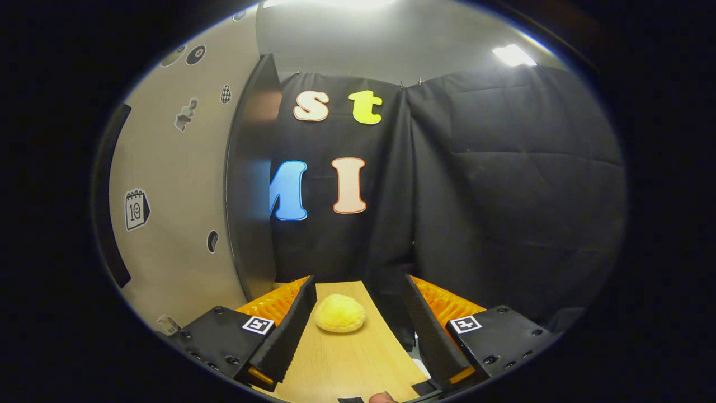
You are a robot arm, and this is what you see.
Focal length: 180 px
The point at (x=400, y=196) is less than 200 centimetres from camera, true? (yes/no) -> yes
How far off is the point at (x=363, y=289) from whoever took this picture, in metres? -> I'd say 0.711 metres.
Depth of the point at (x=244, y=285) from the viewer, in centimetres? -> Maybe 29.9 centimetres.
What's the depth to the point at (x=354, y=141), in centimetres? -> Maybe 78.9 centimetres.
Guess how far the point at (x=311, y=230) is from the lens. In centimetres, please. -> Somewhere near 74.4 centimetres.
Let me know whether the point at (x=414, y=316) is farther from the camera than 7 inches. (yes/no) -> no
